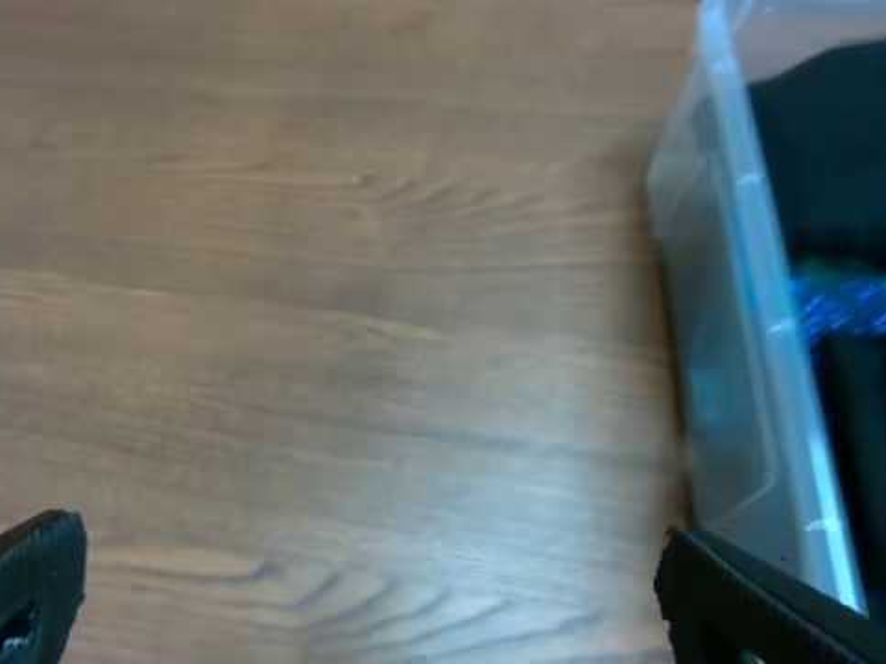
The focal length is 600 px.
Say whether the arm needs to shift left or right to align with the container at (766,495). right
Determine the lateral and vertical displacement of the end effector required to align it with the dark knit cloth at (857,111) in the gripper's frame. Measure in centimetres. right 27.0 cm, up 3.8 cm
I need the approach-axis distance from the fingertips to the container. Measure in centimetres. 12.8 cm
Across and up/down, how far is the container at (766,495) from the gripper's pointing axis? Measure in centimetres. right 17.0 cm, down 10.2 cm
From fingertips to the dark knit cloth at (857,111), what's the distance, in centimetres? 39.0 cm
